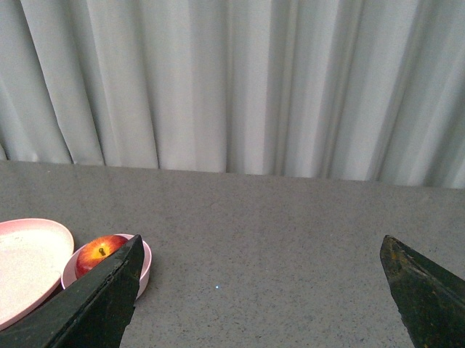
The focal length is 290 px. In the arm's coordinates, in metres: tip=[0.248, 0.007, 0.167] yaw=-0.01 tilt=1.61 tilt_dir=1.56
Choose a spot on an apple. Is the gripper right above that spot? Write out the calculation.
Apple: at (102, 246)
Going straight down, the gripper lands: below the picture
Gap right in the picture ≈ -0.192 m
Gap up in the picture ≈ 0.228 m
Picture right, in the arm's axes = (cos(yaw), sin(yaw)) = (cos(-0.01), sin(-0.01)) = (1.000, -0.010)
Picture up, in the arm's axes = (-sin(yaw), cos(yaw)) = (0.010, 1.000)
Move = gap right × picture right + gap up × picture up = -0.192 × (1.000, -0.010) + 0.228 × (0.010, 1.000) = (-0.190, 0.230) m
New position = tip + move = (0.248, 0.007) + (-0.190, 0.230) = (0.058, 0.237) m
Length of the move = √((-0.190)² + 0.230²) = 0.298 m
Lined up (within 0.02 m)? 0.298 ≥ 0.02, so no
